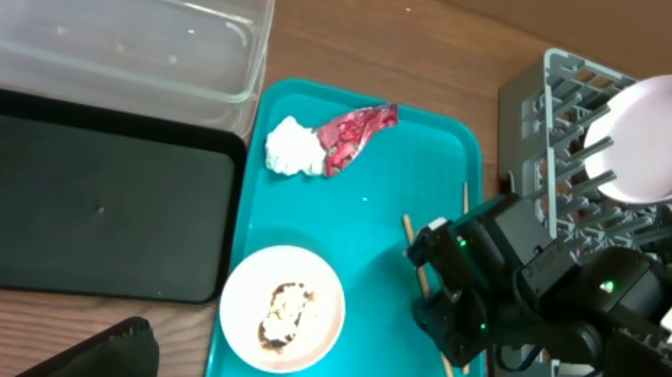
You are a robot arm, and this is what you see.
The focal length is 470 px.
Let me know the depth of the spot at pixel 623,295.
Around 29.1 centimeters.

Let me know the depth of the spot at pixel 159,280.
Around 48.7 centimeters.

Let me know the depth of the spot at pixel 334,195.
Around 57.0 centimeters.

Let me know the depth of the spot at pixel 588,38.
Around 75.4 centimeters.

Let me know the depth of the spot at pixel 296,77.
Around 61.4 centimeters.

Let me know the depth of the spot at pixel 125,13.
Around 57.5 centimeters.

